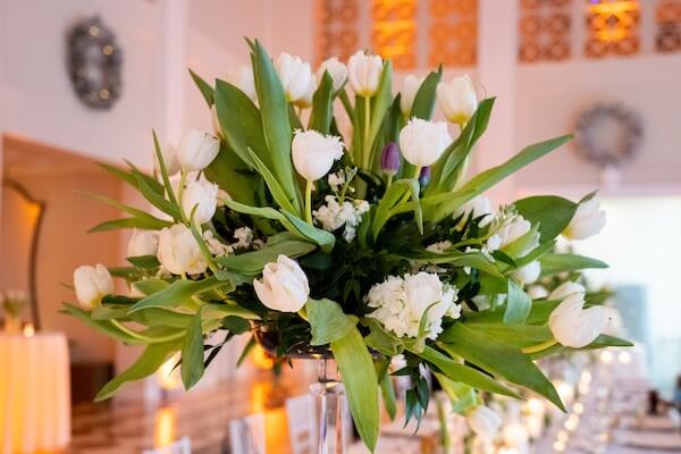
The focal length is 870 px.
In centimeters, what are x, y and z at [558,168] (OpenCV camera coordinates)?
(262, -70, 1039)

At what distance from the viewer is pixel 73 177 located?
1019cm

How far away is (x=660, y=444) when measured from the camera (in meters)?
3.83

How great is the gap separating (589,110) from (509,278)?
30.7 feet

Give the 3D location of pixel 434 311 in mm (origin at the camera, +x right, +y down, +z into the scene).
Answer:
(134, 121, 1240)

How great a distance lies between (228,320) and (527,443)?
1.71 meters

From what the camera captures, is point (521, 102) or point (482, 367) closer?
point (482, 367)

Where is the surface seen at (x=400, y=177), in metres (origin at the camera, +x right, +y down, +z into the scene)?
(0.10, -0.09, 1.53)

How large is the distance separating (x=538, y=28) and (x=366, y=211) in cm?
984

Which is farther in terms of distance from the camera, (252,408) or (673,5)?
(673,5)

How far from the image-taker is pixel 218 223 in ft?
4.92

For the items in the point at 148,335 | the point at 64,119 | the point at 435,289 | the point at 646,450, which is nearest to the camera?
the point at 435,289

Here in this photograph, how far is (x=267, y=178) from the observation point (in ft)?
4.18

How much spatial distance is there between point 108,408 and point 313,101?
25.7 ft

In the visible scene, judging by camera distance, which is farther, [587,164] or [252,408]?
[587,164]

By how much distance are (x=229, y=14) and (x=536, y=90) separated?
3849 millimetres

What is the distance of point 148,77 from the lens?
28.6 feet

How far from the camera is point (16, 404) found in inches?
251

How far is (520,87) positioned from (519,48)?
526 millimetres

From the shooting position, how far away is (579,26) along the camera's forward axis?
10.5 m

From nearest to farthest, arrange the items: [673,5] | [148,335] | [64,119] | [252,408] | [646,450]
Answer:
1. [148,335]
2. [646,450]
3. [64,119]
4. [252,408]
5. [673,5]

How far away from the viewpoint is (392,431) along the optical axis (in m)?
3.74

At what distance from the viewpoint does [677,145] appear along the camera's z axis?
396 inches
